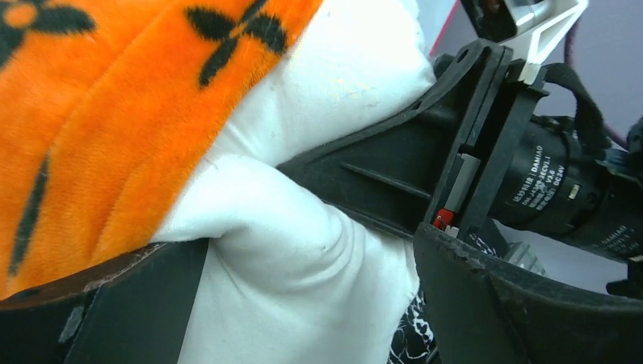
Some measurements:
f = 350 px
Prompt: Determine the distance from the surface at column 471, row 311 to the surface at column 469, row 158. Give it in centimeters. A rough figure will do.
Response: About 9 centimeters apart.

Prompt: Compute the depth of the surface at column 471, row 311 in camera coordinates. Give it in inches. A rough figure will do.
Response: I'd estimate 4 inches.

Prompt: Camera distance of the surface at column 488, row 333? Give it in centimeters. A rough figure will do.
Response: 9 centimeters from the camera.

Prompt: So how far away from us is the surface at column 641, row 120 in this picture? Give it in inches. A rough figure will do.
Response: 7 inches from the camera.

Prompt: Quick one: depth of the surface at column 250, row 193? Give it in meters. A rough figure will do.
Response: It's 0.13 meters away.

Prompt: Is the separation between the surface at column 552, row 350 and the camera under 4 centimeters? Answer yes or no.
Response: no

